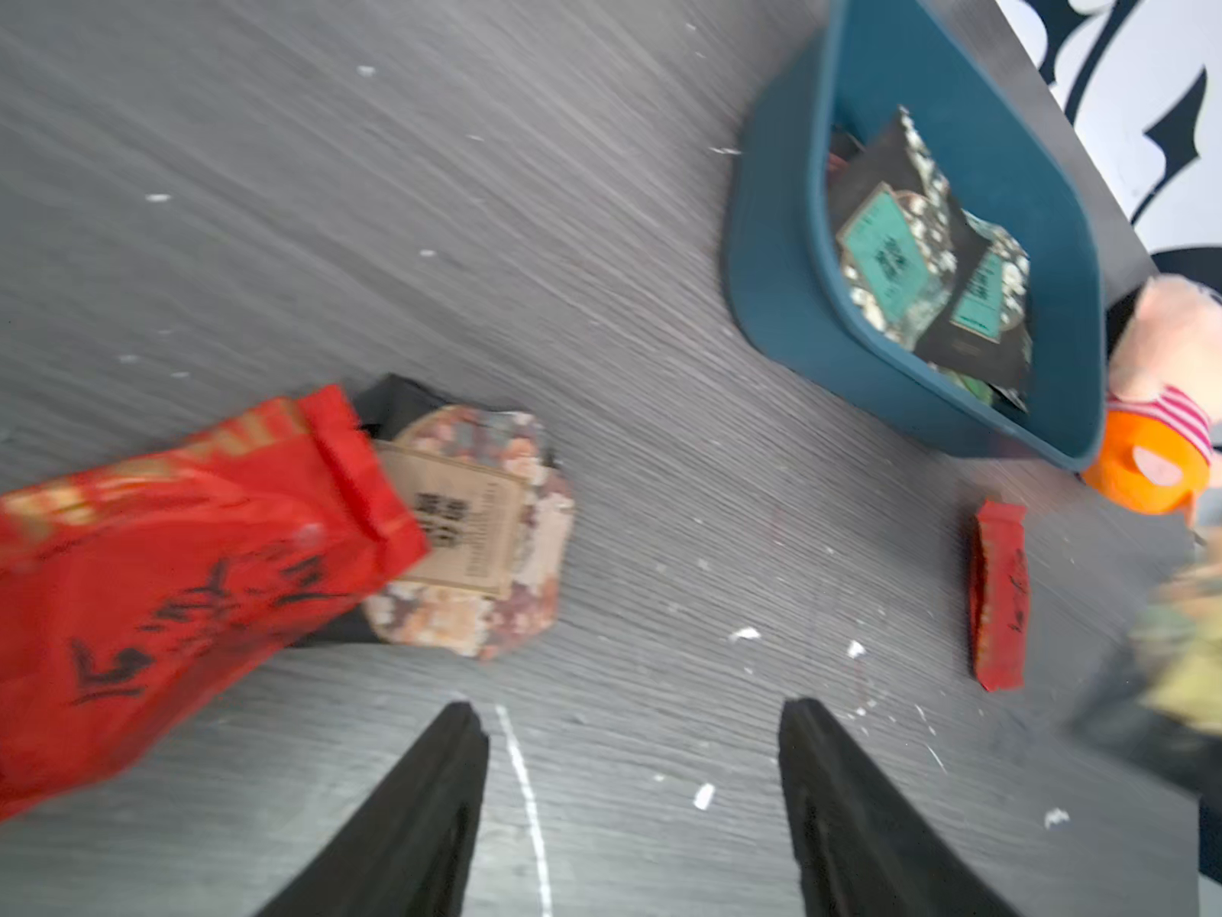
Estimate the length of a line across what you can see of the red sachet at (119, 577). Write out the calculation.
Real span ≈ 5.5 cm
Edges: (76, 473), (179, 721)
Span in the image = √((179 - 76)² + (721 - 473)²) = 269 px
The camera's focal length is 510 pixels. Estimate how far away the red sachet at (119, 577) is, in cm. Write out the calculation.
Depth = focal length · real span / span in the image = 510 · 5.5 / 269 = 10.4 cm
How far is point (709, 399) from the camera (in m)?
0.230
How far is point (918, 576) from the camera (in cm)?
29.6
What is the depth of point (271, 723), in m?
0.139
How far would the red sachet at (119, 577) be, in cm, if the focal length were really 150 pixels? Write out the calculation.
Depth = focal length · real span / span in the image = 150 · 5.5 / 269 = 3.1 cm
